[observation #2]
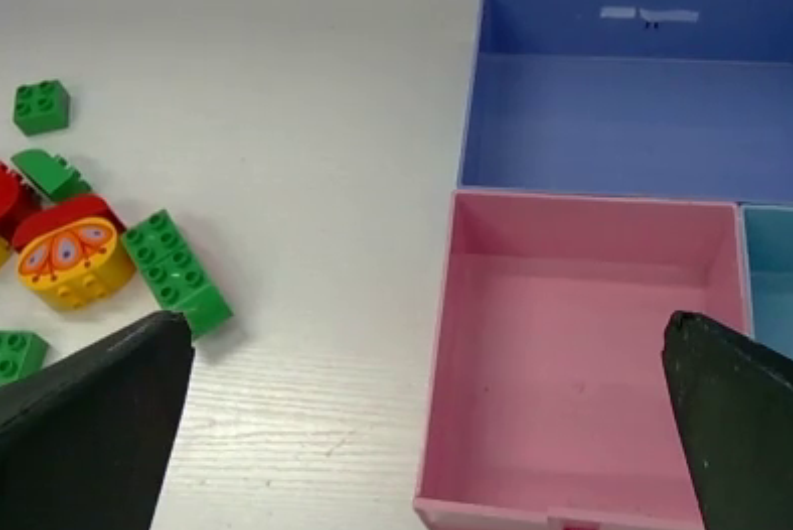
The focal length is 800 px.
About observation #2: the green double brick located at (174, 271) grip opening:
3.1 cm.
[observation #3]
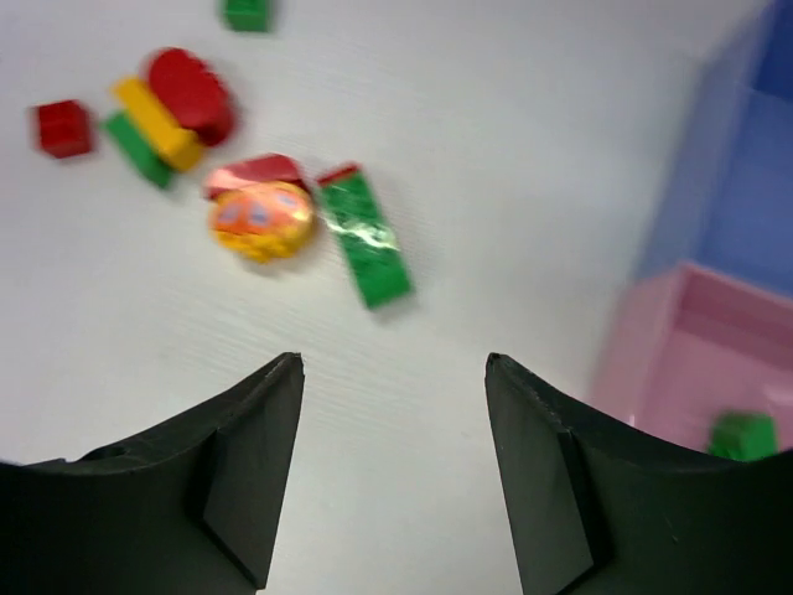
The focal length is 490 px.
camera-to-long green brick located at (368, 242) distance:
28.7 cm.
